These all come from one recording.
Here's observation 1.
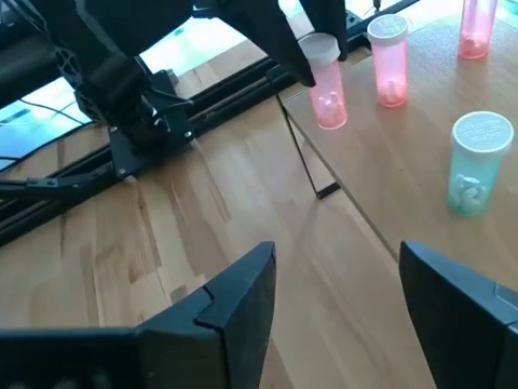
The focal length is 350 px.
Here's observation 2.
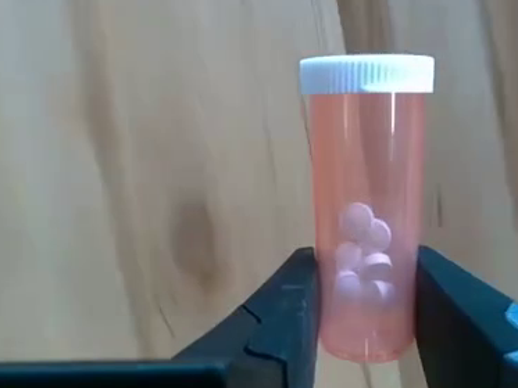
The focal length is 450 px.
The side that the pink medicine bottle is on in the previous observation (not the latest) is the right.
